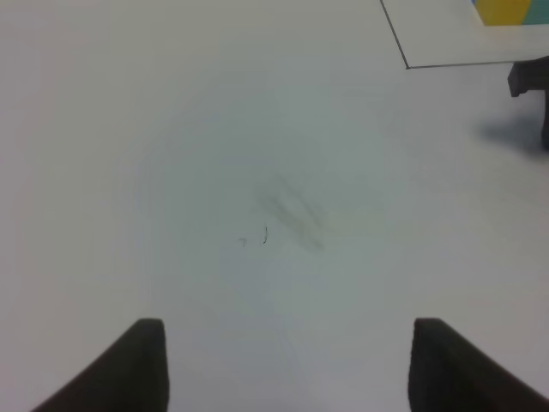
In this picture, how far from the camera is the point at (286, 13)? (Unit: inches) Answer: Approximately 21 in.
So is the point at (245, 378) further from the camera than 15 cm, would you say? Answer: Yes
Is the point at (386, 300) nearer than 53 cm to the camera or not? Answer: Yes
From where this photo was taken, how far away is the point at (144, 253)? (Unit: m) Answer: Roughly 0.37 m from the viewpoint.
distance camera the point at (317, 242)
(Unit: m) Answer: 0.37 m from the camera.
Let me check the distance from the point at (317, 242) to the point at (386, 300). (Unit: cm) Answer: 6 cm or so.
